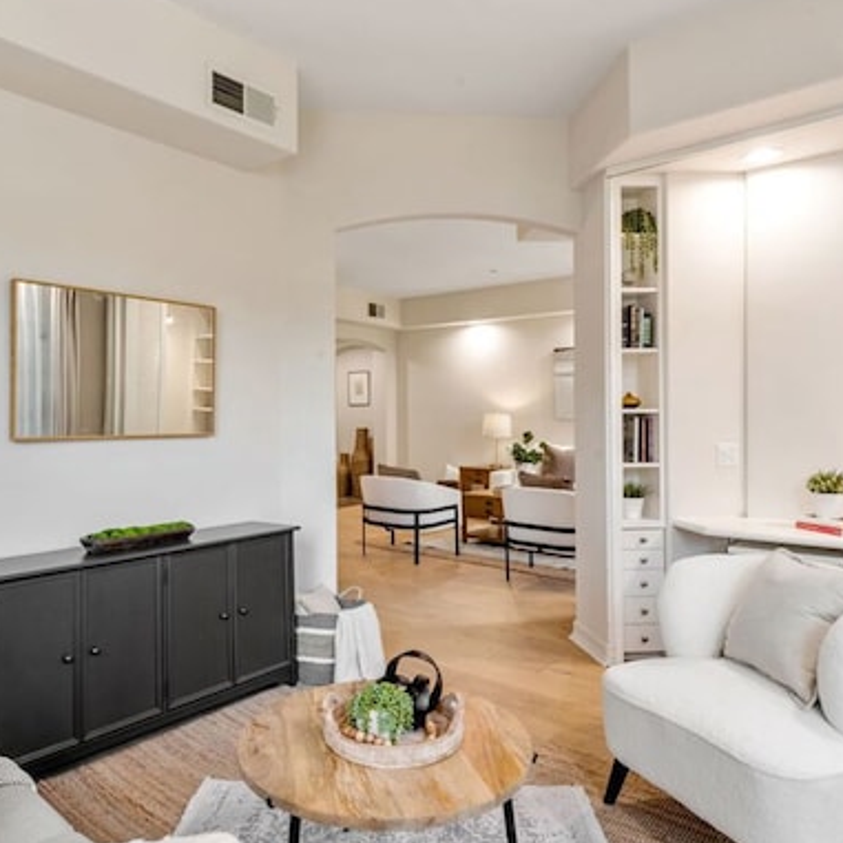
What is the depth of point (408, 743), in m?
1.812
